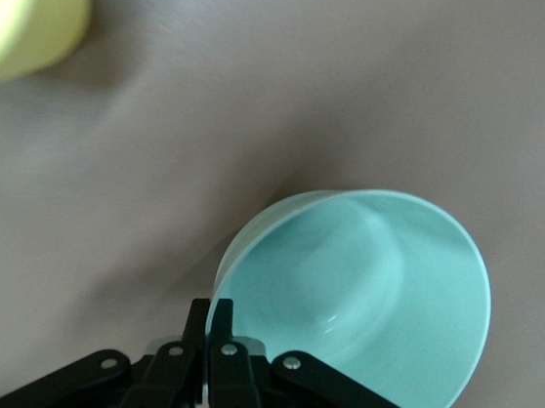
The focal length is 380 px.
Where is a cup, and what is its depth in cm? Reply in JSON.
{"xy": [365, 280], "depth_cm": 19.7}
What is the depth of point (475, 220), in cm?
19.4
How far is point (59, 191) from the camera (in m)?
0.17
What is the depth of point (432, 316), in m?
0.17
